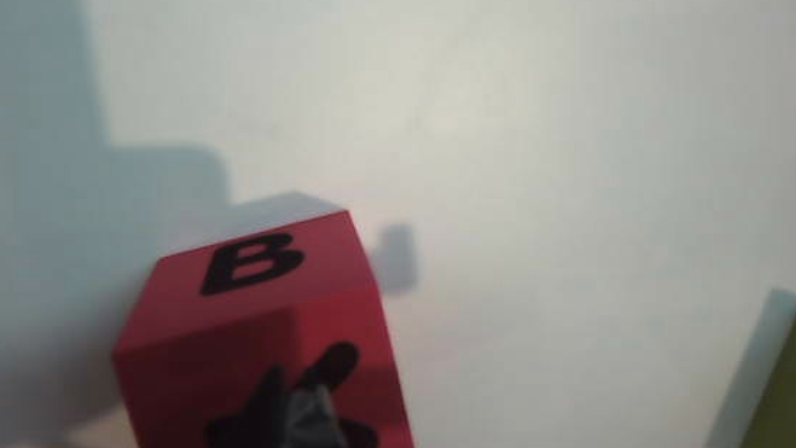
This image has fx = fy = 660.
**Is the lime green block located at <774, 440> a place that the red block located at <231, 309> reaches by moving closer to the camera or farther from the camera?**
farther

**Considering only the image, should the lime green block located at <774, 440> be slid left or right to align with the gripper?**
left

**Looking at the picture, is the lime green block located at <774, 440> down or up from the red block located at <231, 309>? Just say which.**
down

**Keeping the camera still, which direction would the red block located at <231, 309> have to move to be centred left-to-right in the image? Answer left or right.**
right

